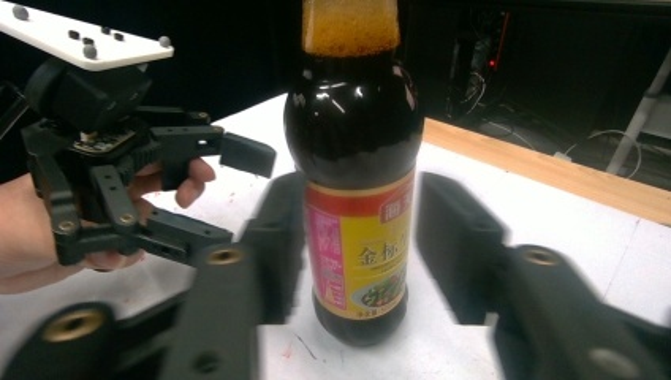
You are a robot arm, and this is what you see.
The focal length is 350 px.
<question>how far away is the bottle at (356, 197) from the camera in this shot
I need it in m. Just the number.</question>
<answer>0.155</answer>
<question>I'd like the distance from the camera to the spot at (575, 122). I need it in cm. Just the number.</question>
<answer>152.2</answer>
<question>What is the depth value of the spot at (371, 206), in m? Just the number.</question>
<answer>0.159</answer>
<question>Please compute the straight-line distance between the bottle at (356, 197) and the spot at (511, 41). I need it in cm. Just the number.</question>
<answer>194.0</answer>
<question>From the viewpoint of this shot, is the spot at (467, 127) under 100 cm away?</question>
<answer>No.</answer>
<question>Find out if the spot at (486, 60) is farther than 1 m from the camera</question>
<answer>Yes.</answer>
